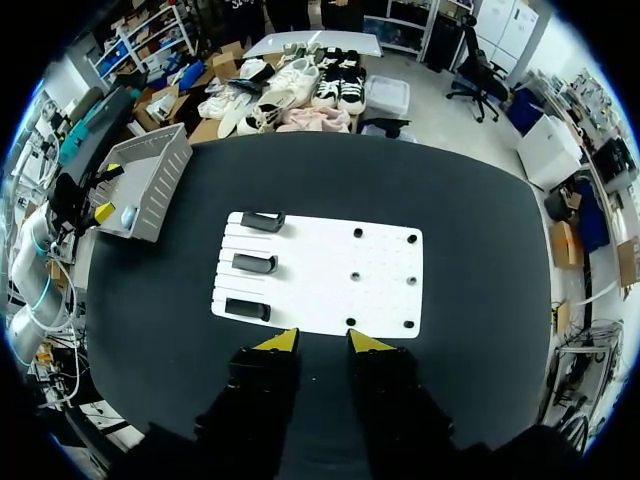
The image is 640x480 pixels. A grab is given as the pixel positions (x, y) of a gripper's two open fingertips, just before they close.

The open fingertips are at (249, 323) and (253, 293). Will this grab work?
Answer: Yes

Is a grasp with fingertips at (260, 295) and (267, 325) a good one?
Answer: Yes

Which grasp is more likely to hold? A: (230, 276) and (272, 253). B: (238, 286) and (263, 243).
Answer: B

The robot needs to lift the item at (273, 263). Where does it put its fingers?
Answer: [[256, 281], [261, 251]]

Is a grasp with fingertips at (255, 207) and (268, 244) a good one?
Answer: Yes

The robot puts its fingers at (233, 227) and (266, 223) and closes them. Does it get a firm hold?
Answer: No

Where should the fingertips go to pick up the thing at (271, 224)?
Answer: [[263, 239], [269, 212]]

